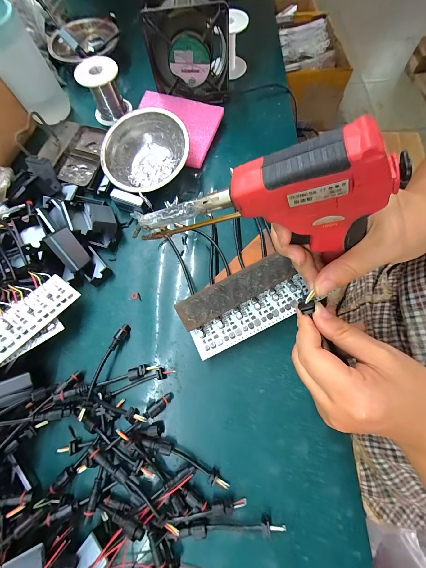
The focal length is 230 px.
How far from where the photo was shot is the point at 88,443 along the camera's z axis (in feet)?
0.825

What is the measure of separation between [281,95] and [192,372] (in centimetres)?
47.3

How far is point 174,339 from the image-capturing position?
285mm

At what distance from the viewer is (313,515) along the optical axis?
224 mm

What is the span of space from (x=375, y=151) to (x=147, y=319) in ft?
0.876

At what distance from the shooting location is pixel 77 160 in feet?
1.231

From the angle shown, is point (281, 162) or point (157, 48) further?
point (157, 48)

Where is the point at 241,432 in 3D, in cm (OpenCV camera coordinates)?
(3.0, 15.8, 24.8)

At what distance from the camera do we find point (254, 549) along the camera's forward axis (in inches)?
8.54

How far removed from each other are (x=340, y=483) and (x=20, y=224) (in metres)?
0.463

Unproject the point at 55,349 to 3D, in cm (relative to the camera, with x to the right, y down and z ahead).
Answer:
(-19.6, 8.2, 28.9)

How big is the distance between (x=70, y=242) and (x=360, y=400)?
0.332 meters

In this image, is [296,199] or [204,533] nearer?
[296,199]

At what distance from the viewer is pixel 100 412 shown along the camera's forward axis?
24.6 cm

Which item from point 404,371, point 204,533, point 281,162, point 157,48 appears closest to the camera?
point 281,162

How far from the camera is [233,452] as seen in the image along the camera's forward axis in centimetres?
24.4

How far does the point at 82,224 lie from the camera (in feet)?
1.054

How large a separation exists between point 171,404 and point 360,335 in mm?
204

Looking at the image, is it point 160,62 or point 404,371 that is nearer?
point 404,371

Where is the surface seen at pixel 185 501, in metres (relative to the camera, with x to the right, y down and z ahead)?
(-0.026, 0.208, 0.223)

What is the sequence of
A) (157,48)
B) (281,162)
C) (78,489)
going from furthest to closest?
(157,48) > (78,489) > (281,162)

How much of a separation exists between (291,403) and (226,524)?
126 mm

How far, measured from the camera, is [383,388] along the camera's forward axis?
0.491 ft
